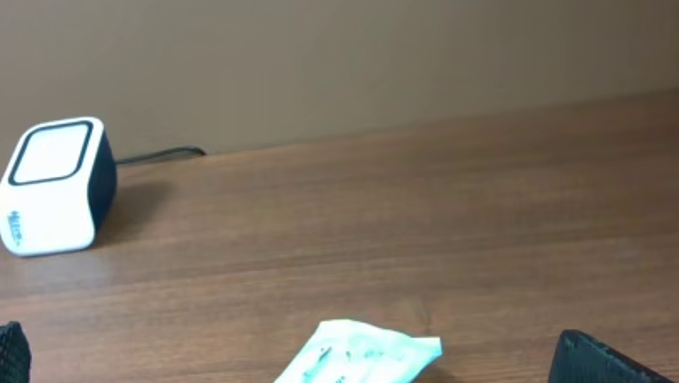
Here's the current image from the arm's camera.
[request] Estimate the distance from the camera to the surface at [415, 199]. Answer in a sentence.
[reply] In camera coordinates, the surface at [415, 199] has a depth of 48.9 cm.
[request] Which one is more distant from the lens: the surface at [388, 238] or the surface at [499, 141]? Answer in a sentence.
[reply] Between the surface at [388, 238] and the surface at [499, 141], the more distant from the lens is the surface at [499, 141].
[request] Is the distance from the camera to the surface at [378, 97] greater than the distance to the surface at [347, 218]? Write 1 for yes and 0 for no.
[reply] 1
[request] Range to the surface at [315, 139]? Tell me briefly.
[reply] The surface at [315, 139] sits 63.2 cm from the camera.
